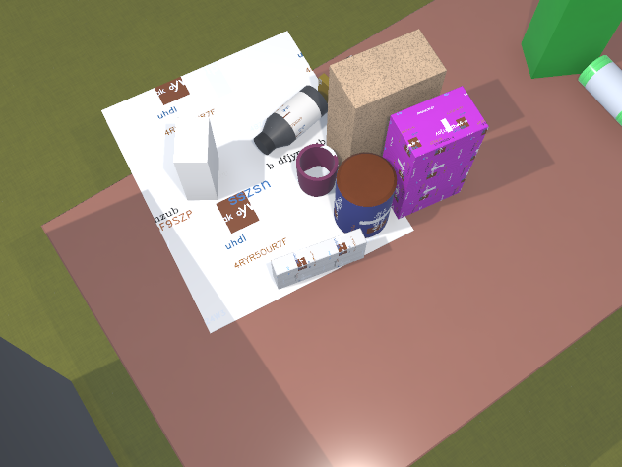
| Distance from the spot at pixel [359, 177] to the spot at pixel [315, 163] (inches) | 5.3 inches |
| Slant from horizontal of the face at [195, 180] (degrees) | 90 degrees |
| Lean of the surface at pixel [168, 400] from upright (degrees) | 90 degrees |
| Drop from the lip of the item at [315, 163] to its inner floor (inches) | 2.0 inches |
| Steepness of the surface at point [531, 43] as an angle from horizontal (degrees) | 90 degrees |
